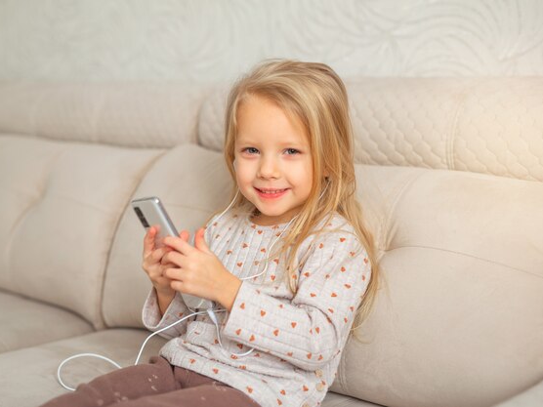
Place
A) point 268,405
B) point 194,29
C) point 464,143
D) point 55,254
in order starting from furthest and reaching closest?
point 194,29
point 55,254
point 464,143
point 268,405

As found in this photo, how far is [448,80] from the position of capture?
4.38 feet

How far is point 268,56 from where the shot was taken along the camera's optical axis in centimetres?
178

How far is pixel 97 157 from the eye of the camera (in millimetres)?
1804

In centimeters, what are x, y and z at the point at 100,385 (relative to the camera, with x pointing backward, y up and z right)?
(-103, -28, -26)

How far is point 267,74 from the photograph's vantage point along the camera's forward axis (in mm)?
1195

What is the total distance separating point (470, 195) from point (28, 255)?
1.12m

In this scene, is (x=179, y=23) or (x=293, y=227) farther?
(x=179, y=23)

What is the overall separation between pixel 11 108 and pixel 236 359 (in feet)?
4.92

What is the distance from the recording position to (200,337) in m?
1.16

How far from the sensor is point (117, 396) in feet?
3.35

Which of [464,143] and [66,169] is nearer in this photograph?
[464,143]

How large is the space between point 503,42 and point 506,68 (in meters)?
0.05

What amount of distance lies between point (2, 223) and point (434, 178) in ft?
3.87

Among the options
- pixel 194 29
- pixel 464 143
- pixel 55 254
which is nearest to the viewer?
pixel 464 143

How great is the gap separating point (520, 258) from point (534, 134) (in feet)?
0.79

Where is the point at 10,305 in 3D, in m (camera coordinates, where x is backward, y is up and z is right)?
(-1.67, -0.25, -0.65)

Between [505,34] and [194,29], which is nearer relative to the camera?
[505,34]

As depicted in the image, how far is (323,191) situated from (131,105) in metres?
0.86

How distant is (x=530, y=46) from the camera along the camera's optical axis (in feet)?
4.44

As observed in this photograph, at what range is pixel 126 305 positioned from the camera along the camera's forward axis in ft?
4.98

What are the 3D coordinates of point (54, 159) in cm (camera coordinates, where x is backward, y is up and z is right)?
(-190, 12, -61)

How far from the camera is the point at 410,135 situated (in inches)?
51.9
